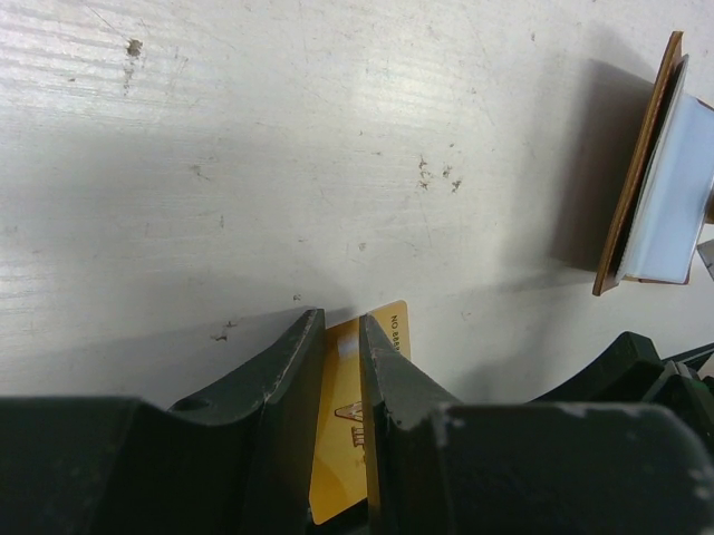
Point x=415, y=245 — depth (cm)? Point x=415, y=245 sits about 16.7cm away.
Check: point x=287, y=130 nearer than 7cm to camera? No
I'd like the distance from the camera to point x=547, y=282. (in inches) The camera is 8.5in from point x=547, y=282.
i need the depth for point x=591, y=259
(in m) 0.232m, roughly.
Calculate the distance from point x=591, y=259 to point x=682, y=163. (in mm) The distance is about 73mm.
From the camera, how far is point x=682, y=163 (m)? Roughly 0.235m from the viewpoint.
